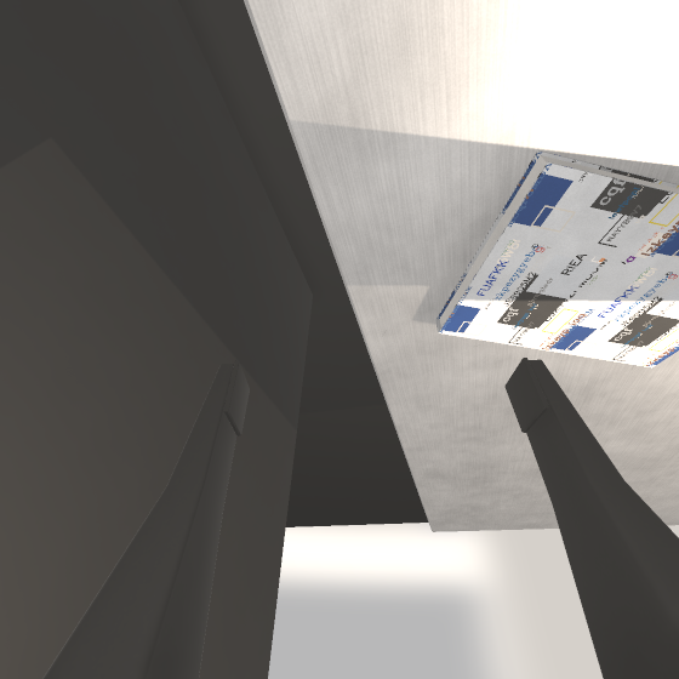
Operator: Tell me the distance from the viewpoint to the book at (576, 267).
[A] 4.1 in [B] 7.6 in
Robot: B
Operator: Find the depth of the spot at (610, 78).
[A] 5.5 in [B] 2.5 in
Robot: A
Operator: Figure out whether the spot at (337, 180) or the spot at (666, 428) is nearer the camera.
[A] the spot at (666, 428) [B] the spot at (337, 180)
Robot: B
Operator: Check: the spot at (429, 354) nearer than 20 in to camera?
[A] Yes [B] No
Robot: A
Operator: Camera distance of the spot at (21, 0)?
[A] 16.2 in [B] 9.0 in
Robot: A
